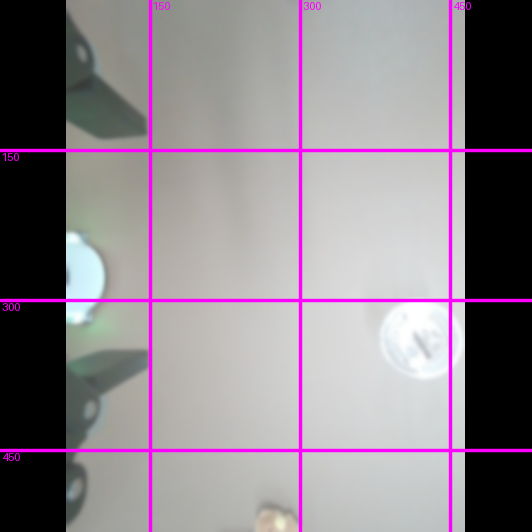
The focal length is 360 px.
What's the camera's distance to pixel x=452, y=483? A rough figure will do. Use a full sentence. Relative to the camera, pixel x=452, y=483 sits at a depth of 55 cm.
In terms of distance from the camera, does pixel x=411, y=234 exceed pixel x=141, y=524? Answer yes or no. no
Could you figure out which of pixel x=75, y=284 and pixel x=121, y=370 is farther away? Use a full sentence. Given pixel x=75, y=284 and pixel x=121, y=370, the farther one from the lens is pixel x=75, y=284.
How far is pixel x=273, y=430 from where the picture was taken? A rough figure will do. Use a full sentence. The camera depth at pixel x=273, y=430 is 63 cm.
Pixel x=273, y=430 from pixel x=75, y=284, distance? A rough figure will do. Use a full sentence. Between pixel x=273, y=430 and pixel x=75, y=284, the distance is 45 cm.
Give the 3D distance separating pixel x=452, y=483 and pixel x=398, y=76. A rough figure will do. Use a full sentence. Between pixel x=452, y=483 and pixel x=398, y=76, the distance is 66 cm.
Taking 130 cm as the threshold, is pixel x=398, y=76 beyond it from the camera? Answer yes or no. no
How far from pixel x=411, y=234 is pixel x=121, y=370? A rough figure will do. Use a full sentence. The estimated distance from pixel x=411, y=234 to pixel x=121, y=370 is 54 cm.
